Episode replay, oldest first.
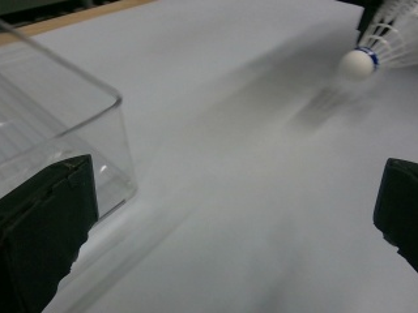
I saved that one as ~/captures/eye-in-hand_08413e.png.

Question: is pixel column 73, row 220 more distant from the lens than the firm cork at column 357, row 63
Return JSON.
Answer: {"result": false}

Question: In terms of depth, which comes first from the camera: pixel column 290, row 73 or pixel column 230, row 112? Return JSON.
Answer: {"result": "pixel column 230, row 112"}

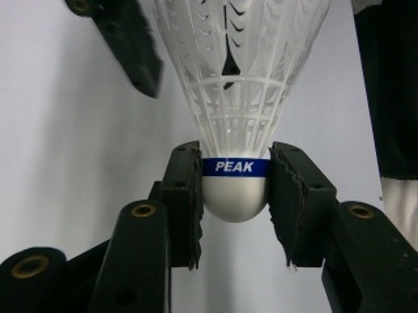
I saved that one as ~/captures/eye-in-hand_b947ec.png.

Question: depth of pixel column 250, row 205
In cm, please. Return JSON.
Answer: {"result_cm": 9.6}

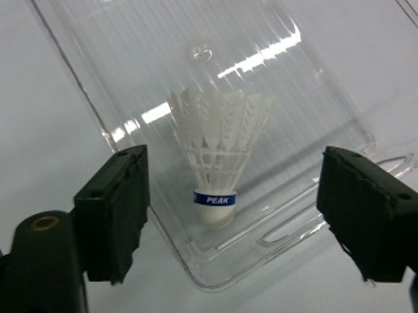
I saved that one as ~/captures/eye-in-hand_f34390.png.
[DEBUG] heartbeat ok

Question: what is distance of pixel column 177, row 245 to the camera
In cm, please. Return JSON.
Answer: {"result_cm": 18.2}

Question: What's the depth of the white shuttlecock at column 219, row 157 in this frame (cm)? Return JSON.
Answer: {"result_cm": 15.1}

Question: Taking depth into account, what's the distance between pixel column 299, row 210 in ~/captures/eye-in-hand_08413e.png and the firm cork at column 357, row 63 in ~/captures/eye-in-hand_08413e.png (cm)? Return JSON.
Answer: {"result_cm": 12.3}

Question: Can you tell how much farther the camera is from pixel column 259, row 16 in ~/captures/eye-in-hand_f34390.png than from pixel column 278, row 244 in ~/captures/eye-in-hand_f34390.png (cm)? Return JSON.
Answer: {"result_cm": 2.9}

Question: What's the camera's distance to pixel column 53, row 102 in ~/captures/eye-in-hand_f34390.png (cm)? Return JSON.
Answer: {"result_cm": 19.4}

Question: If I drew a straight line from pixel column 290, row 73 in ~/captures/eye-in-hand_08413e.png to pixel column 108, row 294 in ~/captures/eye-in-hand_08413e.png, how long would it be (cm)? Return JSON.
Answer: {"result_cm": 28.7}

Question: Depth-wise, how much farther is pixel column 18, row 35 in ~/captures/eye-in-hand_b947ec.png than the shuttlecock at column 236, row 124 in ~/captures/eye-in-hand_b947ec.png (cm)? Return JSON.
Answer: {"result_cm": 15.4}

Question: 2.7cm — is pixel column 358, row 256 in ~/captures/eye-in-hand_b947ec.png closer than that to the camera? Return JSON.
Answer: {"result": false}

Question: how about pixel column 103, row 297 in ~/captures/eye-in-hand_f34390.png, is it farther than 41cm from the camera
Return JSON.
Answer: {"result": false}

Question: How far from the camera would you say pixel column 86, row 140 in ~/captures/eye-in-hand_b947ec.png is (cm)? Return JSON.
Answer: {"result_cm": 20.8}

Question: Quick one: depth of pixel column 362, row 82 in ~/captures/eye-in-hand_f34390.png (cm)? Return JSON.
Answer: {"result_cm": 21.0}

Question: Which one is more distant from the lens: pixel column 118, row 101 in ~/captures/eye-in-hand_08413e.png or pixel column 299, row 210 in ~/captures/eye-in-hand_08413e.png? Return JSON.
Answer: {"result": "pixel column 299, row 210 in ~/captures/eye-in-hand_08413e.png"}

